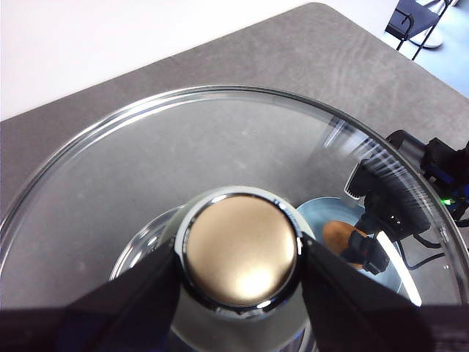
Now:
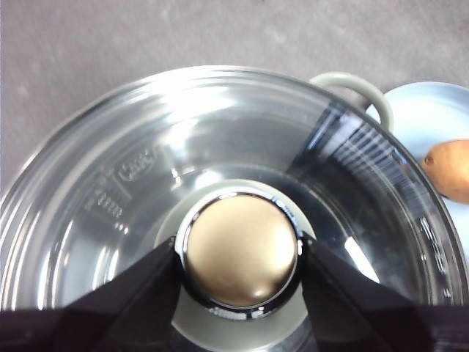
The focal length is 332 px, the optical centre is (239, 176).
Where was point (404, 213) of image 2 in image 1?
hidden
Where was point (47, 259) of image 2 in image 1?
hidden
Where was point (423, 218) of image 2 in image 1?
hidden
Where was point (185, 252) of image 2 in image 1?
moved
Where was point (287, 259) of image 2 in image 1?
moved
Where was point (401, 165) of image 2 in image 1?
hidden
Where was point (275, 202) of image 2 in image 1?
moved
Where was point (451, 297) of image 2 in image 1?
hidden
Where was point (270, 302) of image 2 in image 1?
moved
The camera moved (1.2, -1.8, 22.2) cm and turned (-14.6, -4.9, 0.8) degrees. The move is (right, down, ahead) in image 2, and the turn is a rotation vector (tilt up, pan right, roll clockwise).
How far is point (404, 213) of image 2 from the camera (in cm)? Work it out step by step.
Same point in image 1: hidden, so can't triangulate
Depth ≈ 17.9 cm
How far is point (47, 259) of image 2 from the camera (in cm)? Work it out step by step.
Same point in image 1: hidden, so can't triangulate
Depth ≈ 16.6 cm
